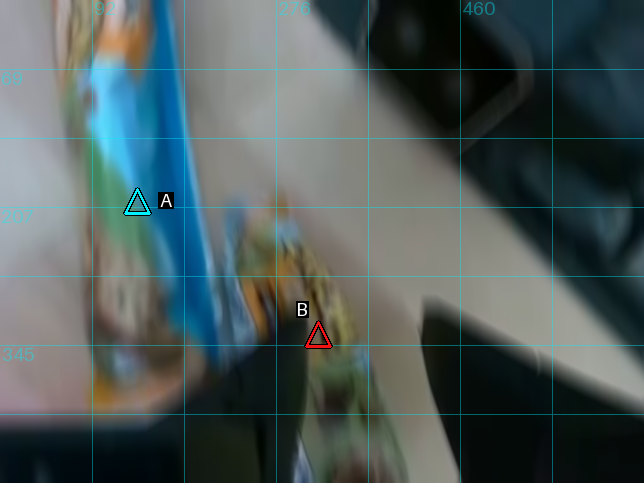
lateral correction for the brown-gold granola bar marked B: Left
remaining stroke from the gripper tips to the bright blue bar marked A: 0.7 centimeters
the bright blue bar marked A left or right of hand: Left
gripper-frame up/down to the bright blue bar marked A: Up by 2.9 centimeters
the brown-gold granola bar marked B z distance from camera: 11.6 centimeters
